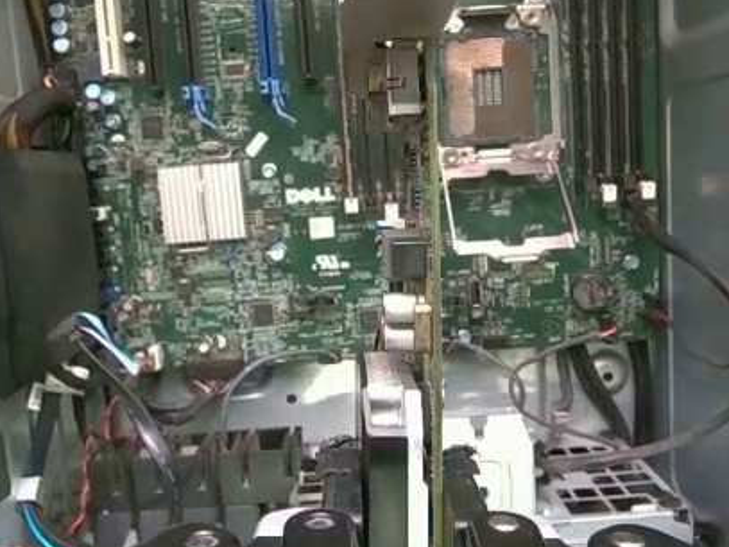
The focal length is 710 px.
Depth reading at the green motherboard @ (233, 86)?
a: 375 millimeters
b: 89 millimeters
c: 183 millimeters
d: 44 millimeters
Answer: a
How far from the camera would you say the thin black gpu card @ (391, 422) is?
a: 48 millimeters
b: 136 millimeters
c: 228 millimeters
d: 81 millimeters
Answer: b
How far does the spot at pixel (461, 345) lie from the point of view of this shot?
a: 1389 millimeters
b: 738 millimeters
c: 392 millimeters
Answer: c
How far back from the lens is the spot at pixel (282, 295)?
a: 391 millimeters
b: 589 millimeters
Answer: a
